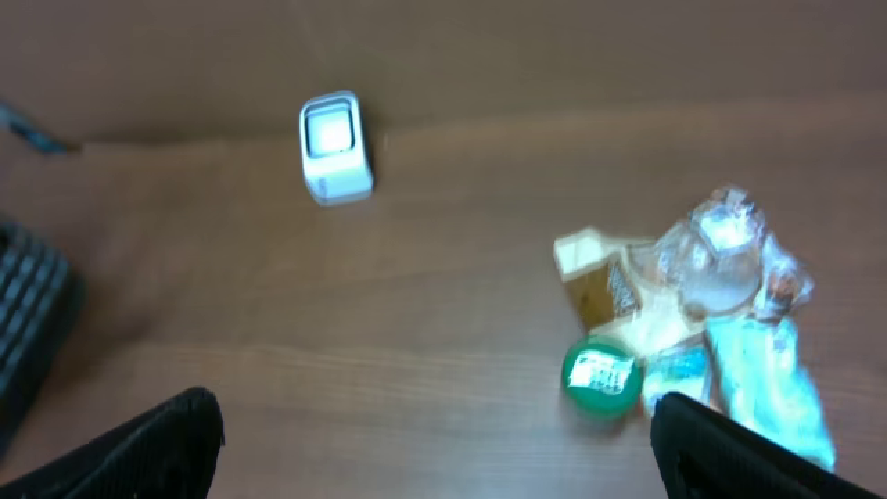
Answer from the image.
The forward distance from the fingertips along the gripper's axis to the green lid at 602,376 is 23 cm.
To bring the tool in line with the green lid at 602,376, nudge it right.
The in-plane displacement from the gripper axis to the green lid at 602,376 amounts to 14 cm to the right and 19 cm down.
